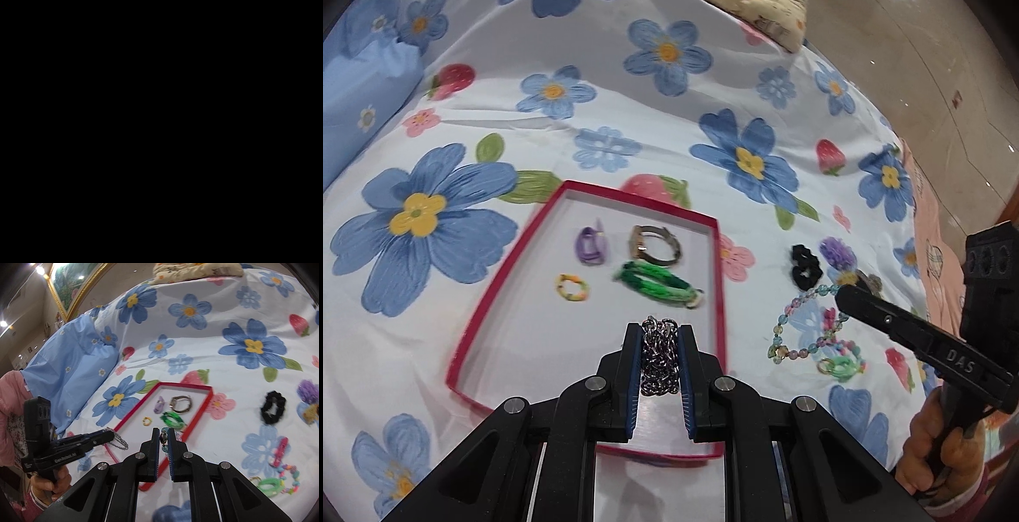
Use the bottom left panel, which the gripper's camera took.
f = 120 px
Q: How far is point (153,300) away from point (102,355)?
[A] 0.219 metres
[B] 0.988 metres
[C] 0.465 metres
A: [C]
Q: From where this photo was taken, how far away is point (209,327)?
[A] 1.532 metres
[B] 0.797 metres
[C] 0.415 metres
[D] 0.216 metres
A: [C]
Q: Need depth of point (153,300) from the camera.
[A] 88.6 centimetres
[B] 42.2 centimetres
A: [B]
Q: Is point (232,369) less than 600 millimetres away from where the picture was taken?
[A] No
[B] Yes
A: [B]
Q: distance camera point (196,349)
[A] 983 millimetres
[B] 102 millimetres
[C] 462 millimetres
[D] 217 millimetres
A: [C]
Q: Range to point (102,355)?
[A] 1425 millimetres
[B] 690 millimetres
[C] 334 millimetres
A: [B]
